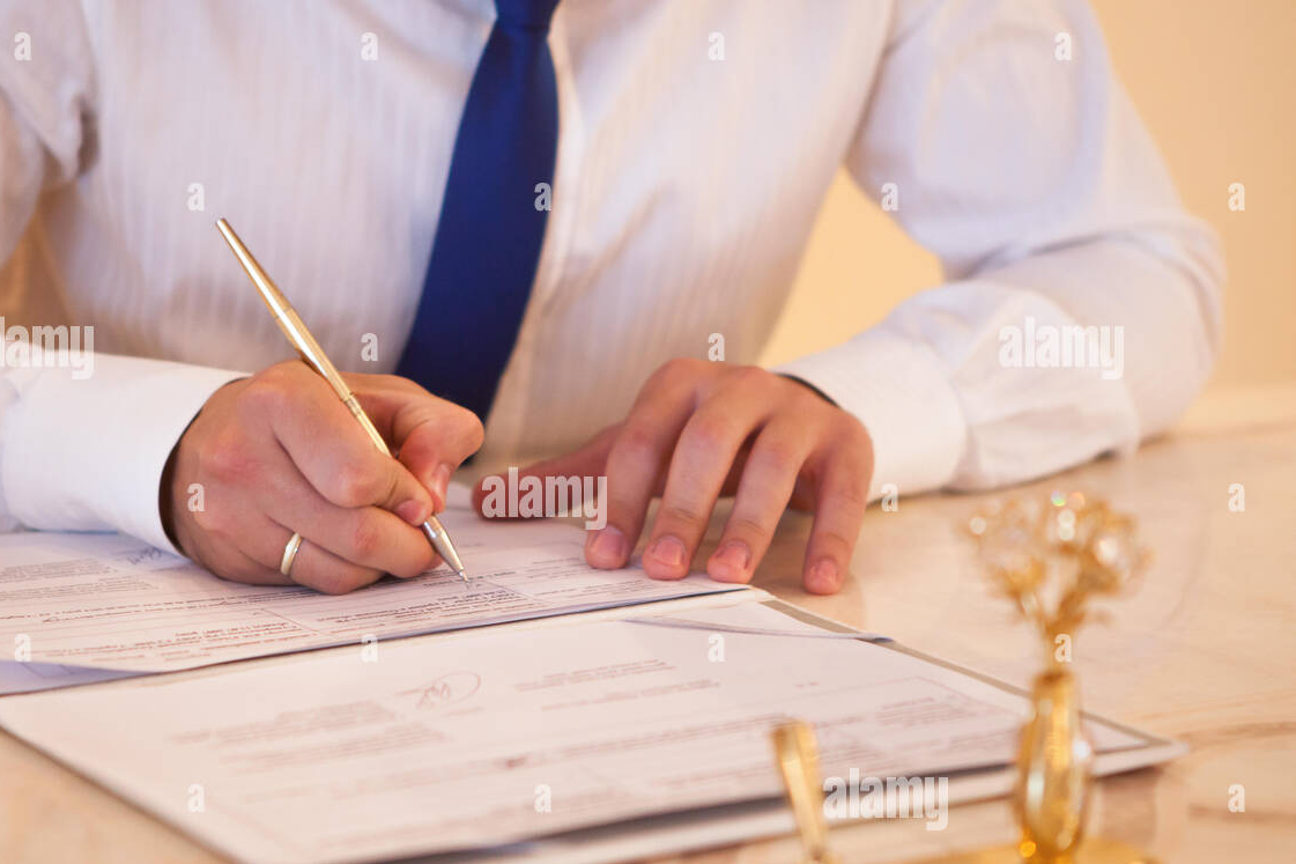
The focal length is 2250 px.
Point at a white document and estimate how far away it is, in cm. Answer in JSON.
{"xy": [508, 735], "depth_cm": 56.7}
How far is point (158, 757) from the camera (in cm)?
55.7
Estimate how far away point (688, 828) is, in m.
0.522
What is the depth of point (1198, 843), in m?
0.524
